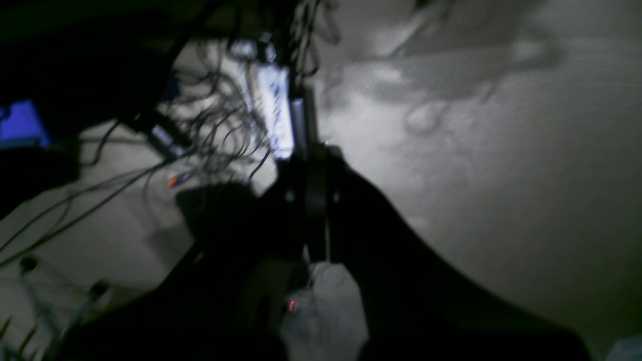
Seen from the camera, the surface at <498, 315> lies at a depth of 5 centimeters.
